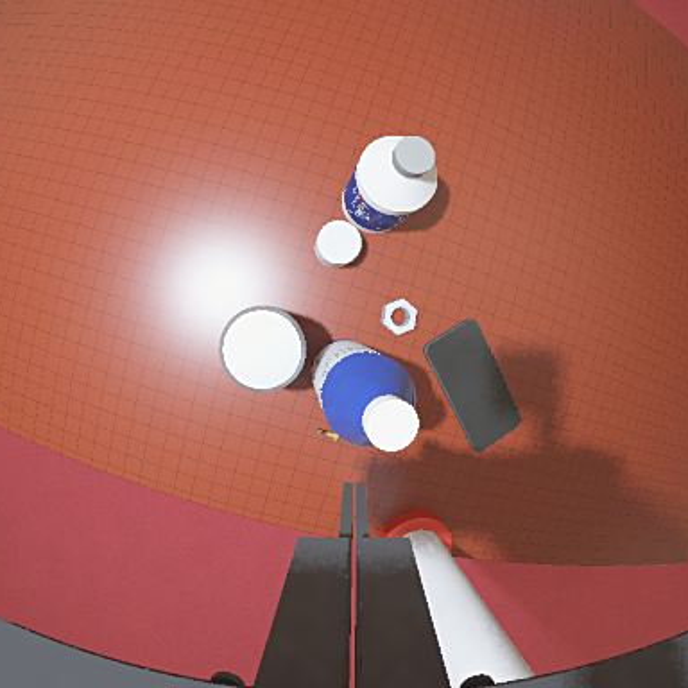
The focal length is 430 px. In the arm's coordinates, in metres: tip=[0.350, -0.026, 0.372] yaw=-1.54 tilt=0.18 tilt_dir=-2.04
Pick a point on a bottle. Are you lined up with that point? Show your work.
Bottle: pixel (361, 389)
Where the gripper would land: (311, 379)
Gap right in the picture ≈ 0.021 m
Gap up in the picture ≈ 0.022 m, ignoring height (the point only appears below the landing spot because of the viewpoint)
Picture right, in the arm's axes = (cos(yaw), sin(yaw)) = (cos(-1.54), sin(-1.54)) = (0.031, -1.000)
Picture up, in the arm's axes = (-sin(yaw), cos(yaw)) = (1.000, 0.031)
Move = gap right × picture right + gap up × picture up = 0.021 × (0.031, -1.000) + 0.022 × (1.000, 0.031) = (0.023, -0.020) m
Goal = tip + move = (0.350, -0.026) + (0.023, -0.020) = (0.373, -0.046) m
Distance to move = √(0.023² + (-0.020)²) = 0.030 m
Lined up (within 0.02 m)? 0.030 ≥ 0.02, so no
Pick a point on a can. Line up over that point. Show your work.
Can: pixel (262, 348)
Where the gripper would land: (311, 379)
Gap right in the picture ≈ -0.044 m
Gap up in the picture ≈ 0.044 m
Picture right, in the arm's axes = (cos(yaw), sin(yaw)) = (cos(-1.54), sin(-1.54)) = (0.031, -1.000)
Picture up, in the arm's axes = (-sin(yaw), cos(yaw)) = (1.000, 0.031)
Move = gap right × picture right + gap up × picture up = -0.044 × (0.031, -1.000) + 0.044 × (1.000, 0.031) = (0.043, 0.045) m
Goal = tip + move = (0.350, -0.026) + (0.043, 0.045) = (0.393, 0.019) m
Distance to move = √(0.043² + 0.045²) = 0.062 m
Lined up before moving (within 0.02 m)? 0.062 ≥ 0.02, so no
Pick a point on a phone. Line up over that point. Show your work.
Phone: pixel (473, 384)
Where the gripper would land: (311, 379)
Gap right in the picture ≈ 0.178 m
Gap up in the picture ≈ -0.009 m
Picture right, in the arm's axes = (cos(yaw), sin(yaw)) = (cos(-1.54), sin(-1.54)) = (0.031, -1.000)
Picture up, in the arm's axes = (-sin(yaw), cos(yaw)) = (1.000, 0.031)
Move = gap right × picture right + gap up × picture up = 0.178 × (0.031, -1.000) + (-0.009) × (1.000, 0.031) = (-0.003, -0.178) m
Goal = tip + move = (0.350, -0.026) + (-0.003, -0.178) = (0.347, -0.204) m
Distance to move = √((-0.003)² + (-0.178)²) = 0.178 m
Lined up before moving (within 0.02 m)? 0.178 ≥ 0.02, so no
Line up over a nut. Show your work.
Nut: pixel (407, 310)
Where the gripper would land: (311, 379)
Gap right in the picture ≈ 0.098 m
Gap up in the picture ≈ 0.071 m
Picture right, in the arm's axes = (cos(yaw), sin(yaw)) = (cos(-1.54), sin(-1.54)) = (0.031, -1.000)
Picture up, in the arm's axes = (-sin(yaw), cos(yaw)) = (1.000, 0.031)
Move = gap right × picture right + gap up × picture up = 0.098 × (0.031, -1.000) + 0.071 × (1.000, 0.031) = (0.074, -0.096) m
Goal = tip + move = (0.350, -0.026) + (0.074, -0.096) = (0.424, -0.122) m
Distance to move = √(0.074² + (-0.096)²) = 0.121 m
Lined up before moving (within 0.02 m)? 0.121 ≥ 0.02, so no
